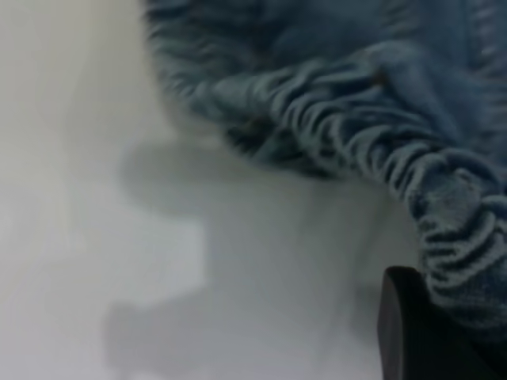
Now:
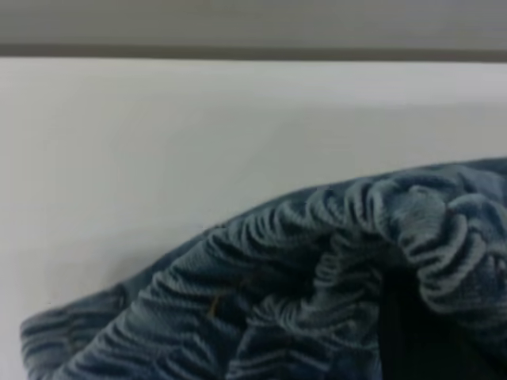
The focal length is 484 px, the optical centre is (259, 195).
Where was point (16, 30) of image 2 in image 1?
out of view
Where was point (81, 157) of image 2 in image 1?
out of view
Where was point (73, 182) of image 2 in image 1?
out of view
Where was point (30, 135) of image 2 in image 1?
out of view
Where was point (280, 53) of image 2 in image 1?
out of view
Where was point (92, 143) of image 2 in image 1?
out of view
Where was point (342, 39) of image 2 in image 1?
out of view
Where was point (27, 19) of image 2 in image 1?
out of view
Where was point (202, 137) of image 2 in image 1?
out of view
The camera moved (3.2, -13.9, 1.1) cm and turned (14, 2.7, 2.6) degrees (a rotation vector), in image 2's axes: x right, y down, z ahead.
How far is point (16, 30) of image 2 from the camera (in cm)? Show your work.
Same point in image 1: out of view, so can't triangulate
Depth ≈ 27.3 cm
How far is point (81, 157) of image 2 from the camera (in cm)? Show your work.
Same point in image 1: out of view, so can't triangulate
Depth ≈ 24.5 cm
